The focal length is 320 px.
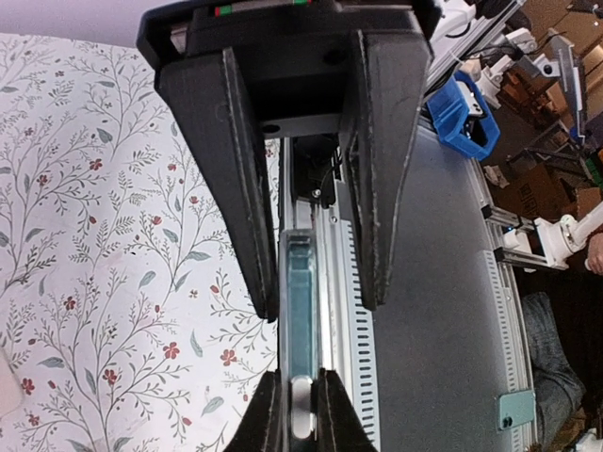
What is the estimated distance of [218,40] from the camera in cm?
8.0

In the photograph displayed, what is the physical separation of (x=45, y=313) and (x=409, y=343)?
0.47 m

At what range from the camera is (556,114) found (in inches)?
132.06

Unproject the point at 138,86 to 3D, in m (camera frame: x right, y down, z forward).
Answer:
(-0.253, -0.214, 0.434)

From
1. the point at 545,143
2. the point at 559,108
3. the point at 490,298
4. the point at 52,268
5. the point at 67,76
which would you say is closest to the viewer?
the point at 52,268

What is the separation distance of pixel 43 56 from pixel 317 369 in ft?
2.05

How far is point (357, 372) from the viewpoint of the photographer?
0.38 m

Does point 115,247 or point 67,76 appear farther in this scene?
point 67,76

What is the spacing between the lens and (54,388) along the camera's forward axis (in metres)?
0.23

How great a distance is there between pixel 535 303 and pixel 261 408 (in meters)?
1.04

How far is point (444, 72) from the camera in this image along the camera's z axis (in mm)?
575

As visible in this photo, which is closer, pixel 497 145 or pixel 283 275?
pixel 283 275

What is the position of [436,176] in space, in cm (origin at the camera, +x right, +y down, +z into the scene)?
(30.1, -9.7, 65.2)

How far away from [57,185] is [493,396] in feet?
2.48

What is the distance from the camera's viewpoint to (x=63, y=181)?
0.33 meters

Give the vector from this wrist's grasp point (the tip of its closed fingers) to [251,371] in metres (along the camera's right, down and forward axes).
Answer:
(-0.053, 0.115, 0.234)

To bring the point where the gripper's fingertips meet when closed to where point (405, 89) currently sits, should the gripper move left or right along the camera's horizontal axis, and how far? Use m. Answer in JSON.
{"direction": "right", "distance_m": 0.029}

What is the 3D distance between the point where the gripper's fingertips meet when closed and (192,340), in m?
0.26

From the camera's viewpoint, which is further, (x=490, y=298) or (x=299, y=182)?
(x=490, y=298)

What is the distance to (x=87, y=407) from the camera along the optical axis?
9.30 inches

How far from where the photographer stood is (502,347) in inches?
20.24

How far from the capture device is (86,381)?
248 millimetres

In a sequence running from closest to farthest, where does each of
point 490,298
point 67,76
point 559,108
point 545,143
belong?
point 67,76 < point 490,298 < point 545,143 < point 559,108

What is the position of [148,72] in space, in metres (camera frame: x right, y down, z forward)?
(-0.250, -0.249, 0.456)

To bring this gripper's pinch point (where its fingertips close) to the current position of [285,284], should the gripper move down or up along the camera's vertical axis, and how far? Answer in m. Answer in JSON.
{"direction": "up", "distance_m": 0.034}

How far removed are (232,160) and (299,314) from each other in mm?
46

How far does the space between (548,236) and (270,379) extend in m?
0.97
